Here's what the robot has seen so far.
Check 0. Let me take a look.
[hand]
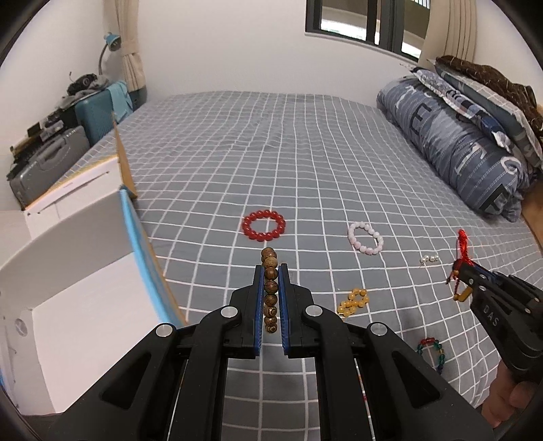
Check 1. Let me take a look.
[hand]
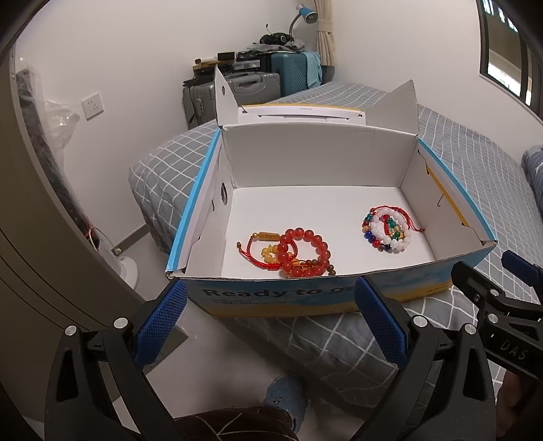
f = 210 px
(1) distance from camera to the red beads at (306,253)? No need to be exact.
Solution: Approx. 11 in
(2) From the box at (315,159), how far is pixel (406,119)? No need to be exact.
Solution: Approx. 8 in
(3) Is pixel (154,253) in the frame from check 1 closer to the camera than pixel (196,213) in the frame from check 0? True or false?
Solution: False
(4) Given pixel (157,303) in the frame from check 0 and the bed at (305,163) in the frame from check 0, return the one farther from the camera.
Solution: The bed at (305,163) in the frame from check 0
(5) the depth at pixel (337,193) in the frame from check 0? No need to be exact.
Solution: Approx. 18 in
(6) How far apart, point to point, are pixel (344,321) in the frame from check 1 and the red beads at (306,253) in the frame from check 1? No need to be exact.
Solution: Approx. 4 in
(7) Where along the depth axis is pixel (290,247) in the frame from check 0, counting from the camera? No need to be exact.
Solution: Approx. 13 in
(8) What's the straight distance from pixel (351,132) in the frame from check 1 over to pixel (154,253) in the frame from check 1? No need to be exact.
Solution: Approx. 40 in
